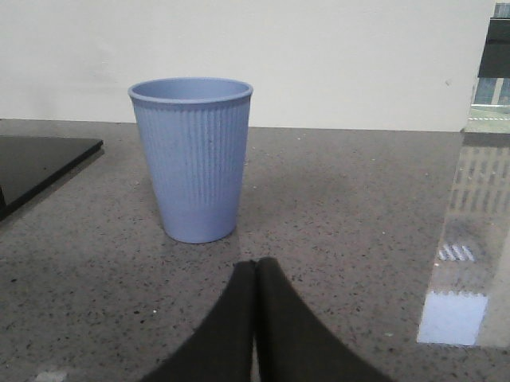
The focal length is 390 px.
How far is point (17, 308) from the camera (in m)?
0.220
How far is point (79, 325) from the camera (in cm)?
20.8
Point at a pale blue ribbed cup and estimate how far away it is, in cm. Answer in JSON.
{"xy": [194, 154], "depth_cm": 24.3}
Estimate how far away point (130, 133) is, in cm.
52.5
